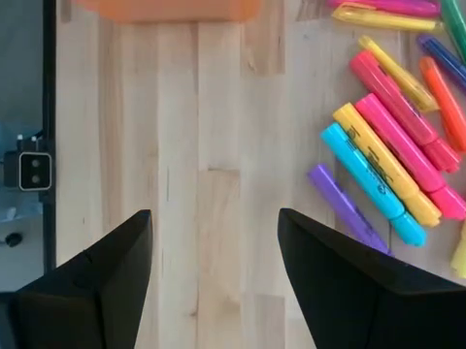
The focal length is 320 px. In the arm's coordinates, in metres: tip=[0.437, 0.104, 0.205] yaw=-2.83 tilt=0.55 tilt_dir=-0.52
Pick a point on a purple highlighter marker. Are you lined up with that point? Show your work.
Purple highlighter marker: at (343, 205)
Going straight down, the gripper lands at: (284, 199)
Gap right in the picture ≈ 0.049 m
Gap up in the picture ≈ -0.003 m
Picture right, in the arm's axes = (cos(yaw), sin(yaw)) = (cos(-2.83), sin(-2.83)) = (-0.952, -0.307)
Picture up, in the arm's axes = (-sin(yaw), cos(yaw)) = (0.307, -0.952)
Move = gap right * picture right + gap up * picture up = 0.049 * (-0.952, -0.307) + (-0.003) * (0.307, -0.952) = (-0.048, -0.012) m
Goal = tip + move = (0.437, 0.104) + (-0.048, -0.012) = (0.389, 0.092) m
Distance to move = sqrt((-0.048)^2 + (-0.012)^2) = 0.049 m
Lined up (within 0.02 m)? 0.049 >= 0.02, so no
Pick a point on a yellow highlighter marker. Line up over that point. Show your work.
Yellow highlighter marker: at (412, 87)
Going straight down, the gripper lands at: (284, 199)
Gap right in the picture ≈ 0.103 m
Gap up in the picture ≈ 0.095 m
Picture right, in the arm's axes = (cos(yaw), sin(yaw)) = (cos(-2.83), sin(-2.83)) = (-0.952, -0.307)
Picture up, in the arm's axes = (-sin(yaw), cos(yaw)) = (0.307, -0.952)
Move = gap right * picture right + gap up * picture up = 0.103 * (-0.952, -0.307) + 0.095 * (0.307, -0.952) = (-0.069, -0.122) m
Goal = tip + move = (0.437, 0.104) + (-0.069, -0.122) = (0.368, -0.018) m
Distance to move = sqrt((-0.069)^2 + (-0.122)^2) = 0.140 m
Lined up before the move (within 0.02 m)? 0.140 >= 0.02, so no
